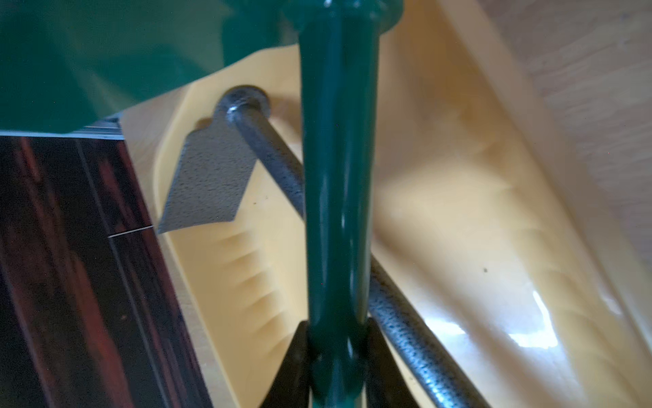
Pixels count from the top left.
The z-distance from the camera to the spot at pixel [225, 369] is 6.9 in.
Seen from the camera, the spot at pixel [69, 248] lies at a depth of 14.1 in.
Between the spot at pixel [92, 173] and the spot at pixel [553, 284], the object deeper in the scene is the spot at pixel [92, 173].
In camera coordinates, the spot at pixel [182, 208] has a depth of 7.4 in.
